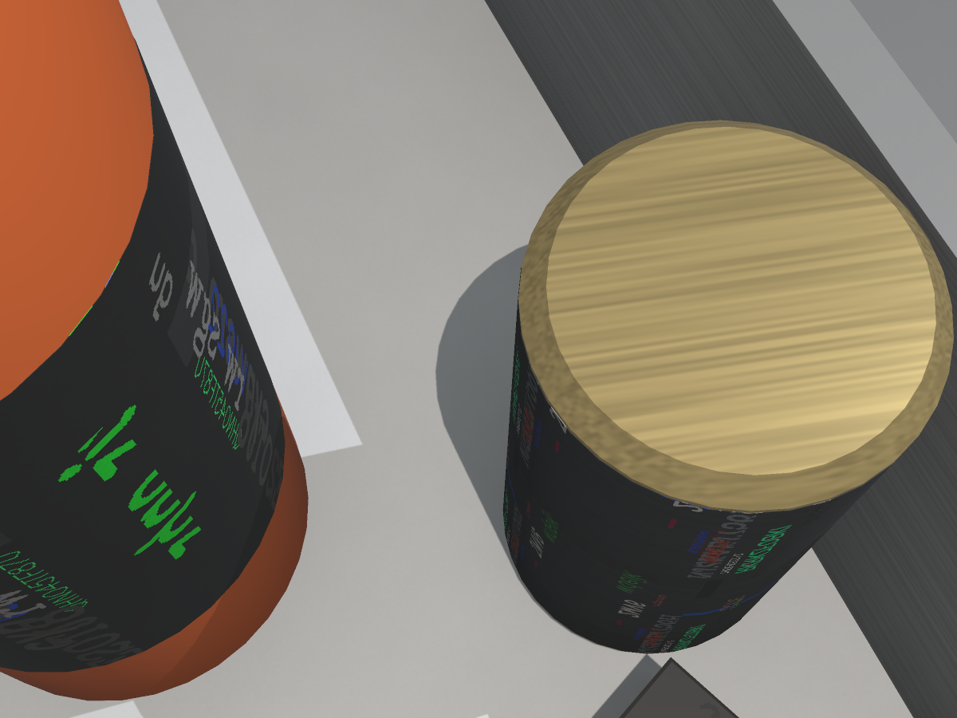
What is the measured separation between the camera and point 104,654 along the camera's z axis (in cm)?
23.4

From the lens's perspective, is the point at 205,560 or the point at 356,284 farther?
the point at 356,284

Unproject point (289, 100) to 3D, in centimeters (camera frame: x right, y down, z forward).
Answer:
(-5.3, -7.2, 34.2)

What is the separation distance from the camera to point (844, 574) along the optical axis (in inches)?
10.99

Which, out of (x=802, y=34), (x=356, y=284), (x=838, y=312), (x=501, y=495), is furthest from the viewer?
(x=356, y=284)

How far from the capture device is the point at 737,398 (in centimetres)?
17.5

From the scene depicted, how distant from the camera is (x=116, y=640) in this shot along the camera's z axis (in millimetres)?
228

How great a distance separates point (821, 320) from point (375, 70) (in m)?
0.20

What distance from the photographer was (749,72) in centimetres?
22.4

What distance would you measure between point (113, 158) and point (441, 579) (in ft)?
0.56

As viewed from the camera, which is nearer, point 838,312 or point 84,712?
point 838,312

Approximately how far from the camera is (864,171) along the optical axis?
0.19 metres

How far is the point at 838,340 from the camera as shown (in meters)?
0.18

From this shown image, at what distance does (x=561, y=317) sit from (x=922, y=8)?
22.8 cm

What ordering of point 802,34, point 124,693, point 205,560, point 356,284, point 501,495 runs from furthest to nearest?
point 356,284 > point 501,495 > point 124,693 > point 205,560 > point 802,34

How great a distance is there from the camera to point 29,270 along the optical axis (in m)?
0.13

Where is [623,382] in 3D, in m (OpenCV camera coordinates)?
(0.021, 0.003, 0.176)

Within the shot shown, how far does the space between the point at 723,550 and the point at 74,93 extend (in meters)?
0.12

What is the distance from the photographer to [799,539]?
19.6 cm

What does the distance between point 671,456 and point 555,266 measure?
3.4 cm

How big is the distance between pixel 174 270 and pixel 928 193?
11.6 centimetres

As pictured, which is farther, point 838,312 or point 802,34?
point 802,34

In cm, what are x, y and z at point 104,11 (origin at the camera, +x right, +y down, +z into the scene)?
(-4.1, -3.8, 13.4)
